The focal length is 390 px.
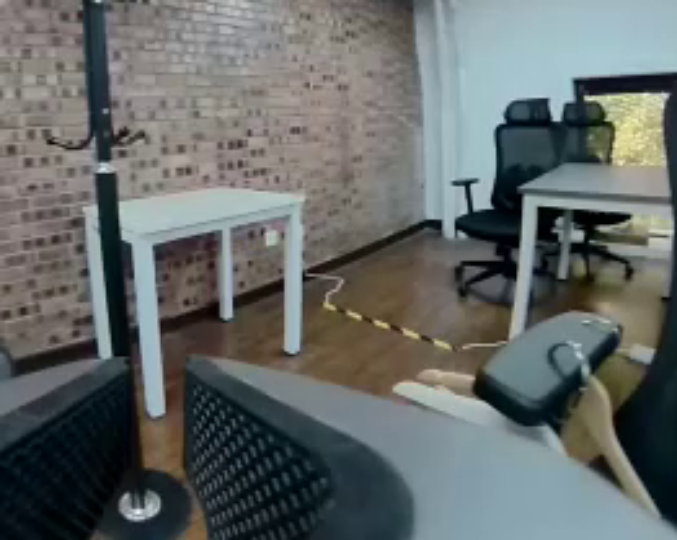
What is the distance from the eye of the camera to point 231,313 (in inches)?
87.51

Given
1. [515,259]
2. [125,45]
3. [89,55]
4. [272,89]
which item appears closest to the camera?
[89,55]

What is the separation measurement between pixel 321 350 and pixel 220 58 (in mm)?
1643

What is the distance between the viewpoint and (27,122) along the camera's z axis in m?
1.16

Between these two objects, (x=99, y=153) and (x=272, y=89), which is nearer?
(x=99, y=153)

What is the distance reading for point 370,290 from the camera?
2744 millimetres

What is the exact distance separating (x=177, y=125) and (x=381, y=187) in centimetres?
205.9

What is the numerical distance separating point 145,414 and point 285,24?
7.799 feet

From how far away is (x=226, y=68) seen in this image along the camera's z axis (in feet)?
6.36

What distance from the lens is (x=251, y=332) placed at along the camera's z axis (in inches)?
83.75

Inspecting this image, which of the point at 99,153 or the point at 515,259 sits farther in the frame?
the point at 515,259

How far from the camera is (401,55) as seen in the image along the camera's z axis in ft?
11.57

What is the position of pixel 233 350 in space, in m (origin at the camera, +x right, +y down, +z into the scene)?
(-0.490, 0.409, 1.936)

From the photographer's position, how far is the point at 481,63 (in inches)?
135.83

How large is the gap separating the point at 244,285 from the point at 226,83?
3.976 ft

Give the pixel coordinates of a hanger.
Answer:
(603, 430)

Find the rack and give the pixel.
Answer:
(94,140)

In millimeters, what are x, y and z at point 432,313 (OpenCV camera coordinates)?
(539, 253, 2437)

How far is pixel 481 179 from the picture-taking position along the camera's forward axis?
3781 millimetres
